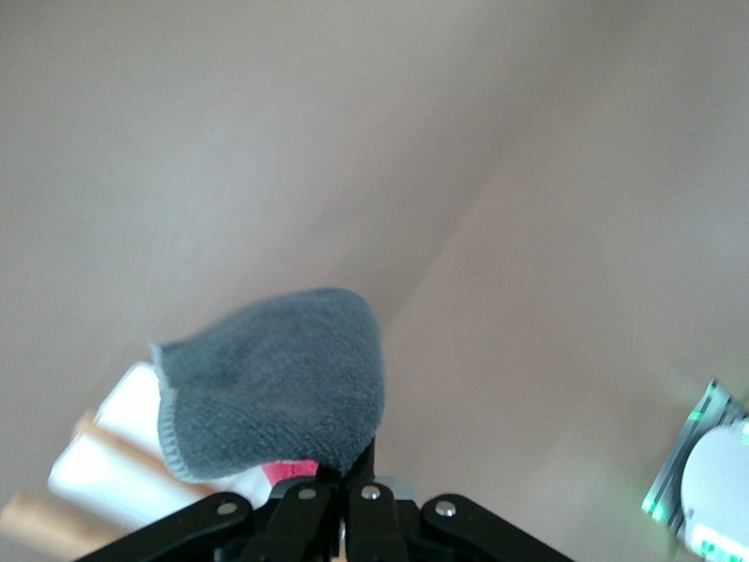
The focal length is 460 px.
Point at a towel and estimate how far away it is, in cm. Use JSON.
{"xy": [275, 392], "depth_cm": 14.3}
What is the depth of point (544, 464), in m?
0.517
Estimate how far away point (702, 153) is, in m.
0.605
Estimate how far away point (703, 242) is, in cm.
60.5
